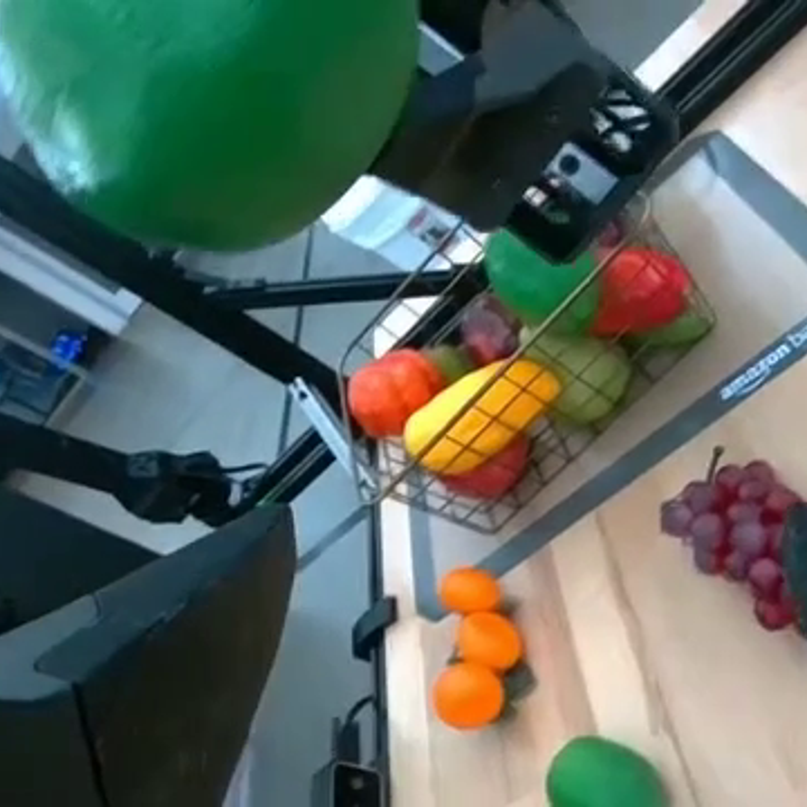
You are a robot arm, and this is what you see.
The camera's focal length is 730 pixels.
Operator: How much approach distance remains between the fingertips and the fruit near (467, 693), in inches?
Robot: Estimated 10.4 inches.
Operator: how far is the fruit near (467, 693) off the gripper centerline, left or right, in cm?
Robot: Should be 1.1 centimetres left.
